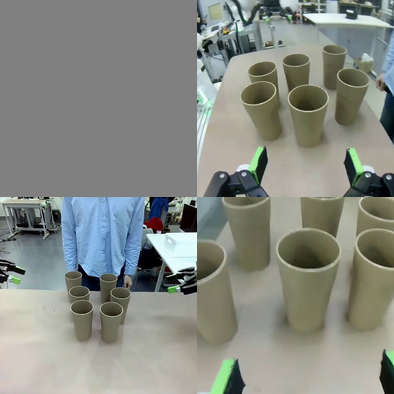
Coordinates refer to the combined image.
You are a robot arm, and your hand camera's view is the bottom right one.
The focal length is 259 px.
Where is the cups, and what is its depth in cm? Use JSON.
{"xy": [307, 280], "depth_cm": 32.1}
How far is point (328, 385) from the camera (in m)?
0.366
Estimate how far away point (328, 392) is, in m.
0.359
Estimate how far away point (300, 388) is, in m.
0.365
